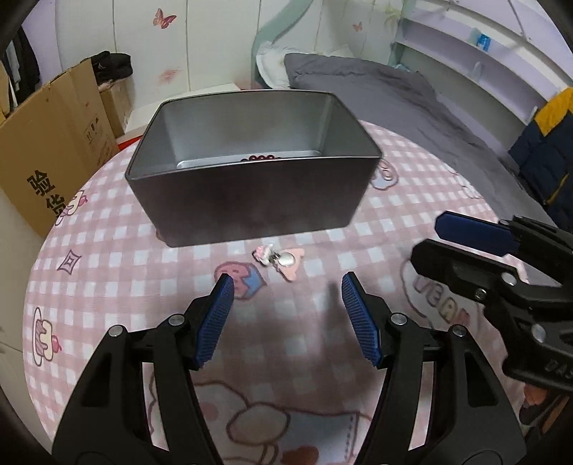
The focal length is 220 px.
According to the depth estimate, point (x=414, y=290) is 13.6 centimeters from the camera.
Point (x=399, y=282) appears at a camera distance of 14.0 centimeters.
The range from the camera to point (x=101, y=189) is 16.3 centimeters.
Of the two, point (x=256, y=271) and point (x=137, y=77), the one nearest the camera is point (x=256, y=271).
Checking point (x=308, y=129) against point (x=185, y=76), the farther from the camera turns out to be point (x=185, y=76).
